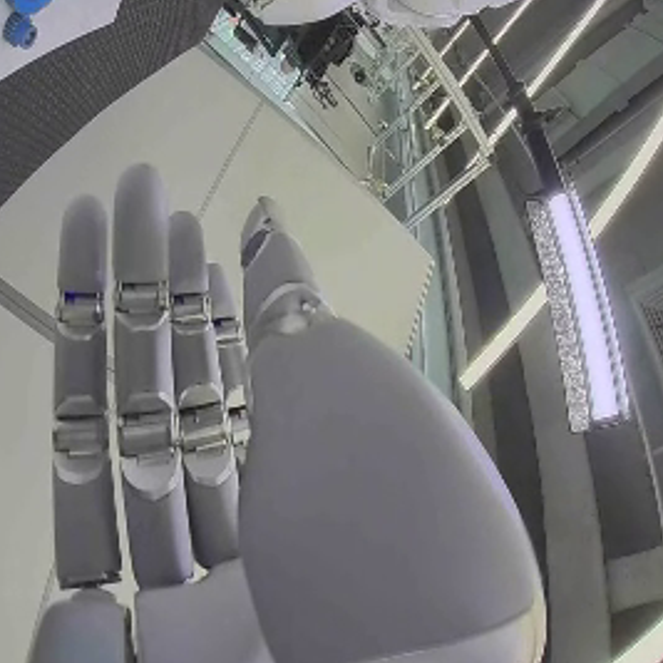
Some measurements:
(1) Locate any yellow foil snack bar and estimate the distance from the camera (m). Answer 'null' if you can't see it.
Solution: null
